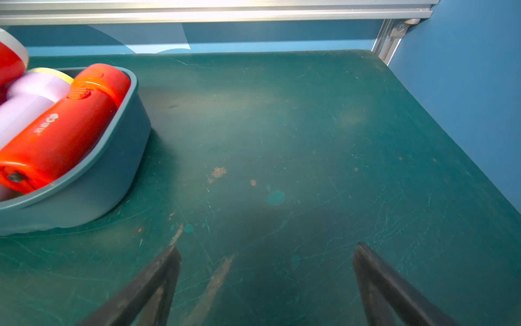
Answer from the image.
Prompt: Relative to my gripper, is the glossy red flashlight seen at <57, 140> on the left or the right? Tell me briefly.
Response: I'd say left.

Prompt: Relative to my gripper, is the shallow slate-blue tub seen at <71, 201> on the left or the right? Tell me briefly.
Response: I'd say left.

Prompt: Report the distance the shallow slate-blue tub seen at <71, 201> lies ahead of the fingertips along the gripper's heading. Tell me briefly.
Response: 1.8 inches from the fingertips.

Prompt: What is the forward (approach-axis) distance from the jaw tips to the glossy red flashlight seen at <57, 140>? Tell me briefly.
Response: Something like 2.3 inches.

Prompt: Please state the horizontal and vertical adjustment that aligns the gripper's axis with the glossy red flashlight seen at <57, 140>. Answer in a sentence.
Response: The gripper should go 5.9 inches to the left and 1.6 inches up.

